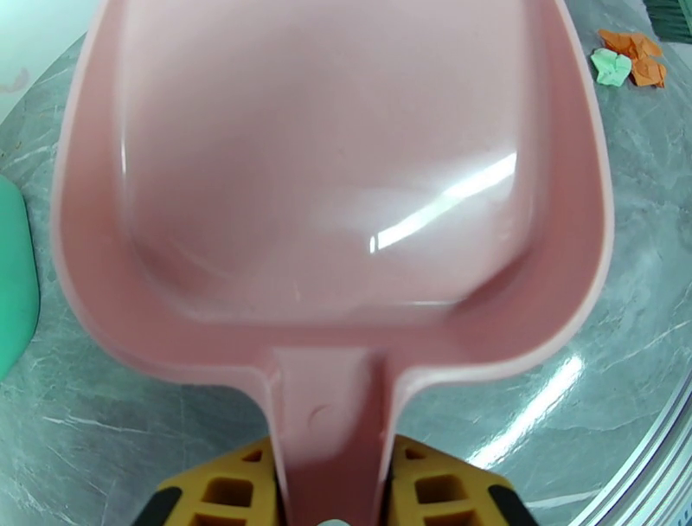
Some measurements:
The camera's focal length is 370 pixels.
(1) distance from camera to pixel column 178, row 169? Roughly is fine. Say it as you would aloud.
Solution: nine centimetres
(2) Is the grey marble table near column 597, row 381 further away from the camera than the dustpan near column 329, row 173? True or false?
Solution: true
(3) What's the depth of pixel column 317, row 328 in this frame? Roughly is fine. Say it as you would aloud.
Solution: nine centimetres
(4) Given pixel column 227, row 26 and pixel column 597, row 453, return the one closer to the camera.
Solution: pixel column 227, row 26
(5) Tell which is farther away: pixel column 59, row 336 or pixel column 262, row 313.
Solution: pixel column 59, row 336
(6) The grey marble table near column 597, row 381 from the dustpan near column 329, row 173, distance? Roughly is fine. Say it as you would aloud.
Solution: twenty-one centimetres
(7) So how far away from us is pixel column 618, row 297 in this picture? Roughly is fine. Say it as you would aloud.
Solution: nineteen centimetres
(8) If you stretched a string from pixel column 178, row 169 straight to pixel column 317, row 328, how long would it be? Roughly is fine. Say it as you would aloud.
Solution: six centimetres
